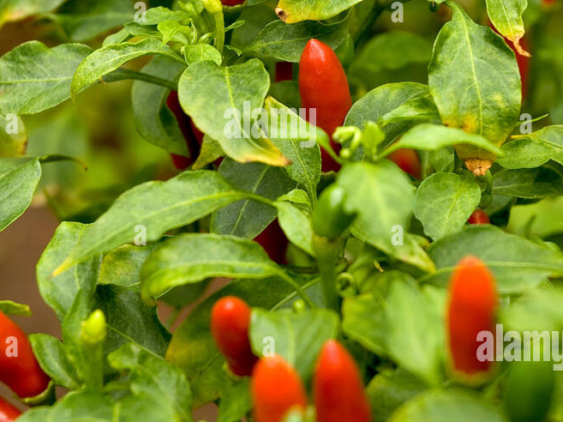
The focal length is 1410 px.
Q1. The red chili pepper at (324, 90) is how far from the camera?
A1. 30.0 cm

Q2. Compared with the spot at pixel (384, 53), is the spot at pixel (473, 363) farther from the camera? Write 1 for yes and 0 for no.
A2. 0

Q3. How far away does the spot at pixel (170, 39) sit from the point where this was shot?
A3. 31.0 cm

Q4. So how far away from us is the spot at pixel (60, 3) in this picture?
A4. 38.7 cm

